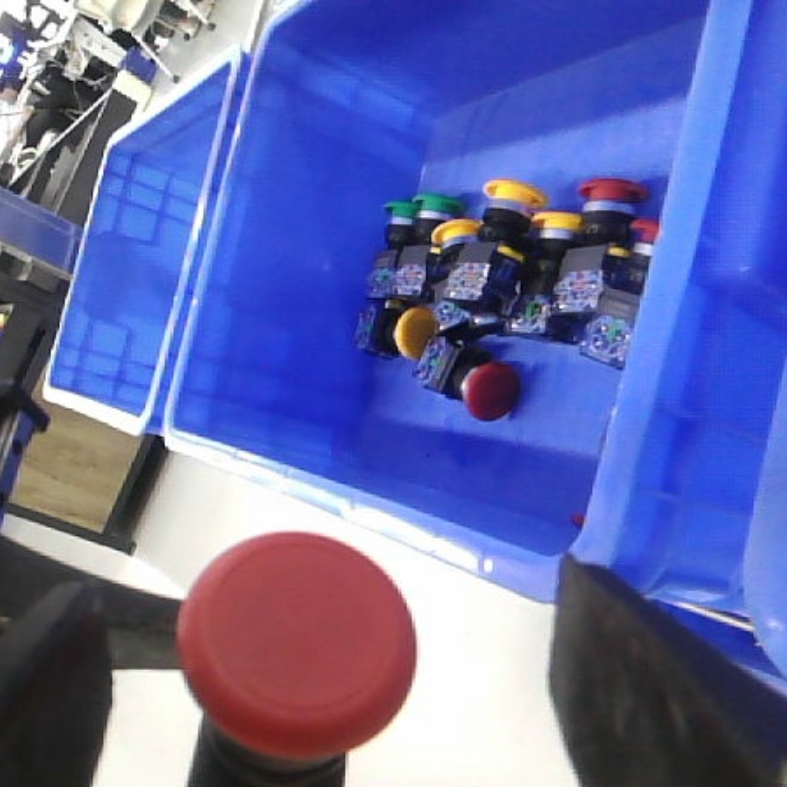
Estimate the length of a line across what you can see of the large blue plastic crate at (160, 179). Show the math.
Real size: about 31.1 cm
Edge pixels: (99, 420), (180, 88)
Size in the image = sqrt((180 - 99)^2 + (420 - 88)^2) = 342 px
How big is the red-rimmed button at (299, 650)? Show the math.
Real size: about 3.7 cm
Edge pixels: (246, 542), (349, 749)
Size in the image = sqrt((349 - 246)^2 + (749 - 542)^2) = 231 px
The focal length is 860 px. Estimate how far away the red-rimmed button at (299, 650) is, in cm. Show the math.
Depth = focal length * real size / size in the image = 860 * 3.7 / 231 = 13.8 cm
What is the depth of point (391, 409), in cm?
63.3
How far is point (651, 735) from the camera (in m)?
0.088
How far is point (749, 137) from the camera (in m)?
0.263
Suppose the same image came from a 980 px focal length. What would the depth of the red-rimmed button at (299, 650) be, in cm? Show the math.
Depth = focal length * real size / size in the image = 980 * 3.7 / 231 = 15.7 cm
